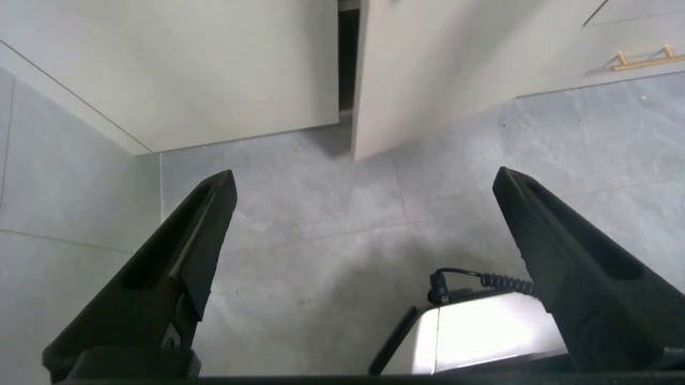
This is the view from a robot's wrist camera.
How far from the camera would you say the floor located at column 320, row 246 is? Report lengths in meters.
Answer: 0.819 meters
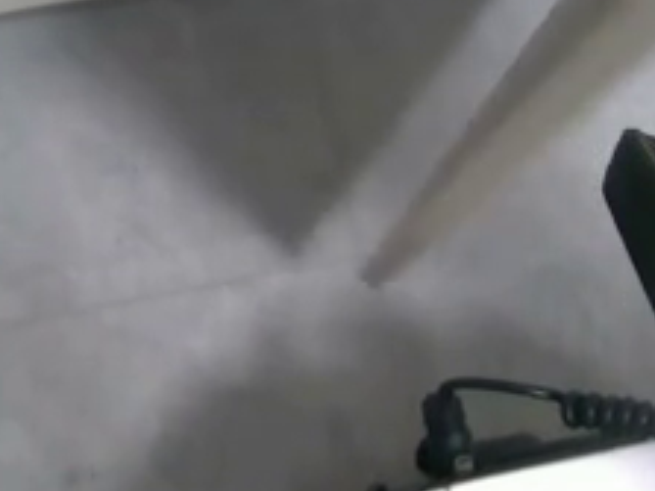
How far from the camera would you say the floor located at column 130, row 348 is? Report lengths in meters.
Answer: 0.803 meters
